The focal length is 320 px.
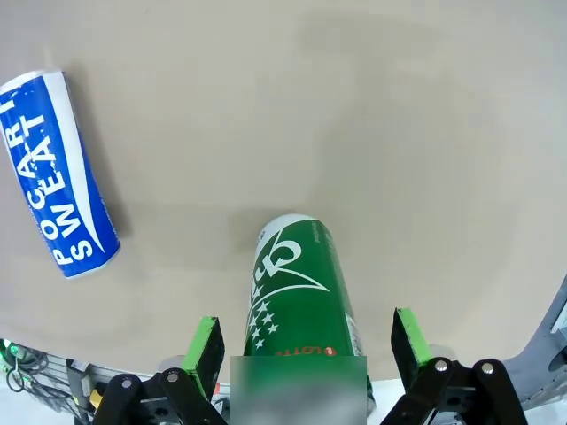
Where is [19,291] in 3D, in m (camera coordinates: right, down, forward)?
(-0.283, 0.076, 0.247)

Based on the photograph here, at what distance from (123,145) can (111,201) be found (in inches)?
1.67

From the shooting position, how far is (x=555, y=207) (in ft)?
0.64

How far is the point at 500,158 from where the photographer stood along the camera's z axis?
0.585ft

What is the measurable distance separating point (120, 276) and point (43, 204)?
9.6 centimetres

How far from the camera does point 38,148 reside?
0.449ft

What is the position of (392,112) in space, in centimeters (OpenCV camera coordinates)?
(5.9, -6.1, 16.8)

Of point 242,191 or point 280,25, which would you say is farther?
point 242,191

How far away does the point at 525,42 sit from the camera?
0.458 ft

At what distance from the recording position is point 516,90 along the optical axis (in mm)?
156

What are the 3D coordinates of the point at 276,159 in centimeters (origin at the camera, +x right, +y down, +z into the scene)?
(-0.6, -3.5, 18.3)

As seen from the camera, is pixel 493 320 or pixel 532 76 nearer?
pixel 532 76

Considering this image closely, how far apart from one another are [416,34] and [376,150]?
73 millimetres

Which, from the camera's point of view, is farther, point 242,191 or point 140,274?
point 140,274

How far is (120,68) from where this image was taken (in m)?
0.15

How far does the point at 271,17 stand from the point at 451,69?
10.5 centimetres

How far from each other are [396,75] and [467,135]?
60 mm

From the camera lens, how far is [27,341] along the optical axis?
0.953 ft

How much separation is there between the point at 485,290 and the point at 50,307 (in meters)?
0.41

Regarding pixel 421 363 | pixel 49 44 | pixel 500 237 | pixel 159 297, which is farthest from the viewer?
pixel 159 297

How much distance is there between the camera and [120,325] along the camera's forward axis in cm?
25.6

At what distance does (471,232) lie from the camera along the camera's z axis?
0.21m

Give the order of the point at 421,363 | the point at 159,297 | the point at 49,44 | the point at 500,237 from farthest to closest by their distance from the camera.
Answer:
the point at 159,297 → the point at 500,237 → the point at 49,44 → the point at 421,363
